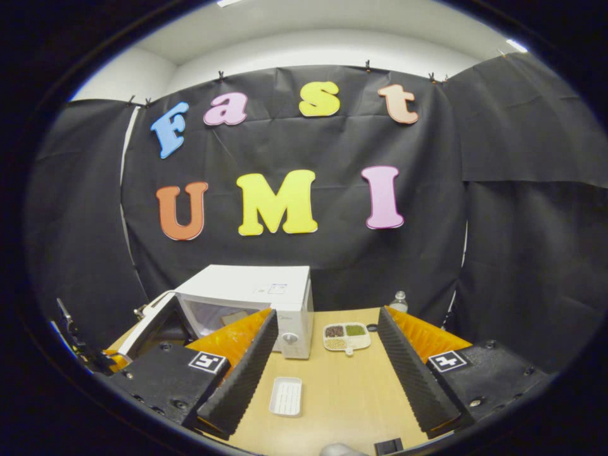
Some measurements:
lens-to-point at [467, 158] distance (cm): 69.6
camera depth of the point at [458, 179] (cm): 75.5
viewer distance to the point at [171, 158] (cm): 83.8
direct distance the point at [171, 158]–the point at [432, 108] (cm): 136.2
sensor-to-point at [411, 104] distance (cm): 72.6
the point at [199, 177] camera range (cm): 85.7
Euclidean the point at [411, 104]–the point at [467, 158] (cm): 40.8
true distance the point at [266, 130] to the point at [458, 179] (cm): 95.8
